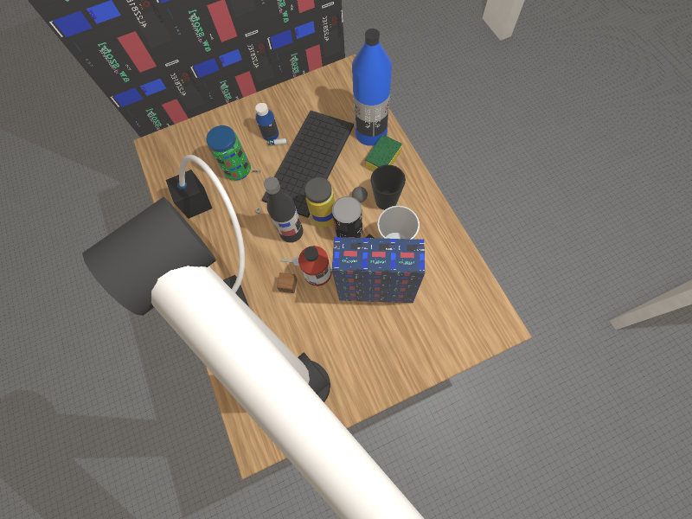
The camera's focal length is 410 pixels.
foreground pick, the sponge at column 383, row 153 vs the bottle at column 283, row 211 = bottle
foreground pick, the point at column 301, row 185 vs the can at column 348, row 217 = can at column 348, row 217
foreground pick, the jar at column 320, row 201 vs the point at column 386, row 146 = jar at column 320, row 201
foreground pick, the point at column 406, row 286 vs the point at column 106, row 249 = point at column 106, row 249
